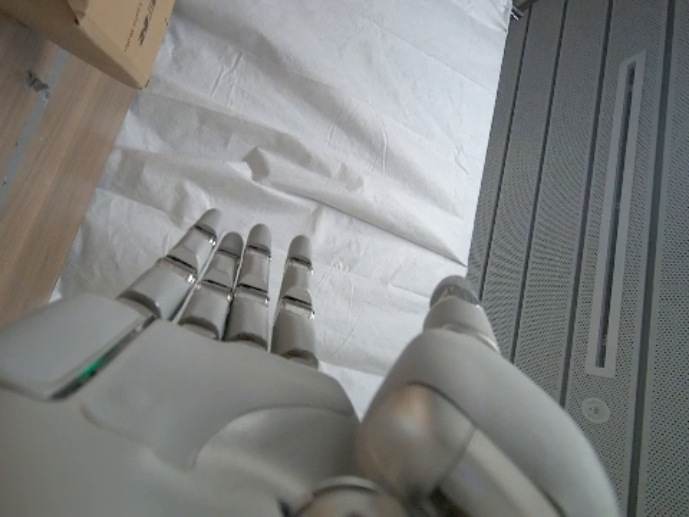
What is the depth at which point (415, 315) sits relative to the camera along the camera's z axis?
2.653 feet

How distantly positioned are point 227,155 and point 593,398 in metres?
1.364

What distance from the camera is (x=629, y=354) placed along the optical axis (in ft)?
3.878

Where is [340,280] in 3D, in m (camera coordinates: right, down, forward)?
(-0.012, 0.046, 0.717)

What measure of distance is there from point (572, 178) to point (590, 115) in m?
0.276

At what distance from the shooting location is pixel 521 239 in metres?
1.629

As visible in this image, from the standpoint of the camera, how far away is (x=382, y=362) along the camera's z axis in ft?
2.454

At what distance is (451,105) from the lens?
0.935 m

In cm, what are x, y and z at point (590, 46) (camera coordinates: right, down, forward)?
(112.9, -91.4, 170.9)

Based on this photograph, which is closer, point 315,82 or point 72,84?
point 72,84

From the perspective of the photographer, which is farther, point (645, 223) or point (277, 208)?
point (645, 223)

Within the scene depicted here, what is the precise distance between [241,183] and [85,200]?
26.6 cm

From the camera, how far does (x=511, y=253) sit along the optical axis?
1645mm

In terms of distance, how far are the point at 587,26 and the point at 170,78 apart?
2.034 metres

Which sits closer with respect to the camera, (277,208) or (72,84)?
(72,84)

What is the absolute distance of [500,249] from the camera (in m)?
1.698

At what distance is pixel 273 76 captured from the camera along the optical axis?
686 mm

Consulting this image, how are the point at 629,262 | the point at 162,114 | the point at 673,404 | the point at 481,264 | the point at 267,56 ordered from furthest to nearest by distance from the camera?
the point at 481,264
the point at 629,262
the point at 673,404
the point at 267,56
the point at 162,114

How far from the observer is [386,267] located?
78.2cm

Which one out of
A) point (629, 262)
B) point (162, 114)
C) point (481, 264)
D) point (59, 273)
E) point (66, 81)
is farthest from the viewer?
point (481, 264)

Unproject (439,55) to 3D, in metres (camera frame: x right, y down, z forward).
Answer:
(0.250, -0.511, 0.929)

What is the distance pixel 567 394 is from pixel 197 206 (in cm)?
137.6

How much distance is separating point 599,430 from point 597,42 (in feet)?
5.114
